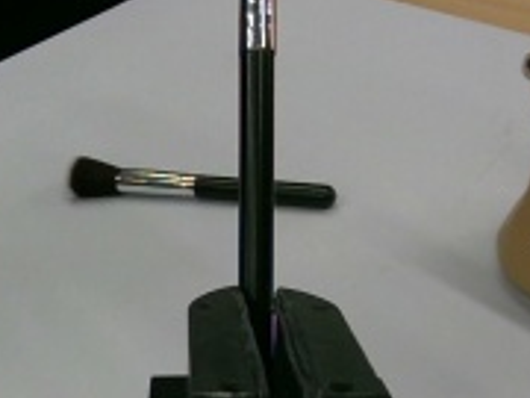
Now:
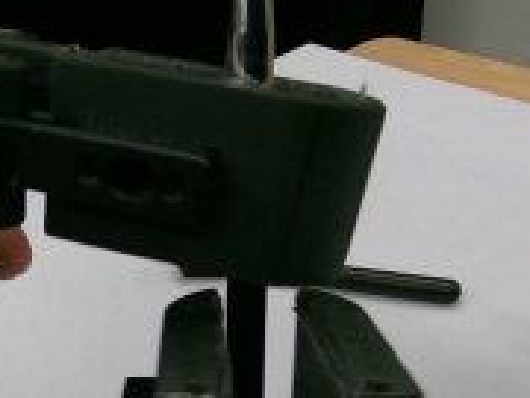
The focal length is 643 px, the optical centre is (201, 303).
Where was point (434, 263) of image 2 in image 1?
[309, 169]
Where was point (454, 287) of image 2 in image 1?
[329, 192]
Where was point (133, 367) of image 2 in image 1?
[22, 285]
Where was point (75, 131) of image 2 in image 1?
moved
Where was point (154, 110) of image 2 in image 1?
moved
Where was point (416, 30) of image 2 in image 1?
out of view
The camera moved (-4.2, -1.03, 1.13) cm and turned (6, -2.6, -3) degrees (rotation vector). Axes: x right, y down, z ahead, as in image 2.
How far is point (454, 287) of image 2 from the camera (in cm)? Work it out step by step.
In image 1: (329, 192)
Lens distortion: small
Corrected for the turn = (329, 192) rotated by (-6, 2.6, 3) degrees = (362, 267)
Disparity in x = 362 − 454 = -92 px
Pixels from centre = 362 − 201 = 161 px
Depth = (focal length × move right − pixels from centre × move ahead) ÷ disparity = (643 × (-4.2) − 161 × 1.13) ÷ (-92) = (-2700.6 − 181.93) ÷ (-92) = -2882.53 ÷ (-92) = 31.3 cm
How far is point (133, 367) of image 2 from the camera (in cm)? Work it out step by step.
In image 1: (22, 285)
Lens distortion: small
Corrected for the turn = (22, 285) rotated by (-6, 2.6, 3) degrees = (52, 344)
Disparity in x = 52 − 133 = -81 px
Pixels from centre = 52 − 201 = -149 px
Depth = (focal length × move right − pixels from centre × move ahead) ÷ disparity = (643 × (-4.2) − (-149) × 1.13) ÷ (-81) = (-2700.6 − (-168.37)) ÷ (-81) = -2532.23 ÷ (-81) = 31.3 cm
